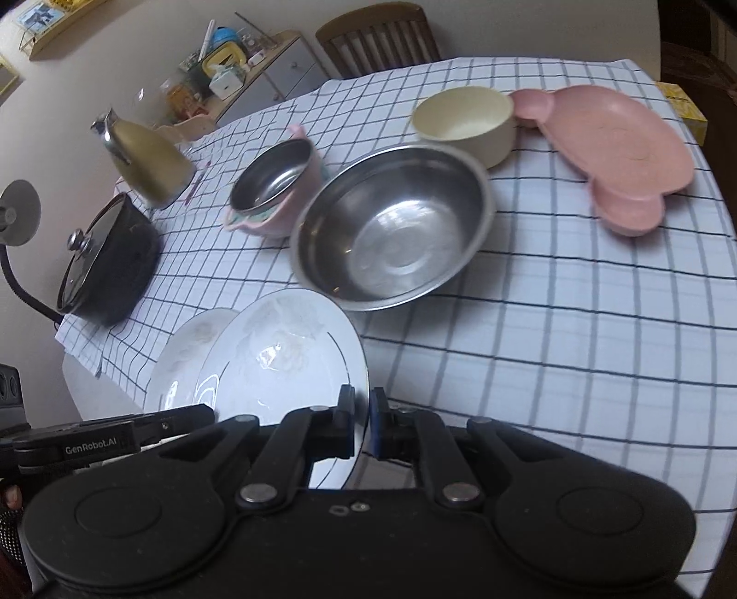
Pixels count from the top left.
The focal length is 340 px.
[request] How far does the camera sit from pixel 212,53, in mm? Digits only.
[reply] 854
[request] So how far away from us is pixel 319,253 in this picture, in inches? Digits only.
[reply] 13.0
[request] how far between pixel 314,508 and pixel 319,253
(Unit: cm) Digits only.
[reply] 29.5
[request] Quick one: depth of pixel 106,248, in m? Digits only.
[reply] 0.452
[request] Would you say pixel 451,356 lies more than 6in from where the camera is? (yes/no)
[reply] Yes
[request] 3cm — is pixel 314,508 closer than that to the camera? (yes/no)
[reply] No
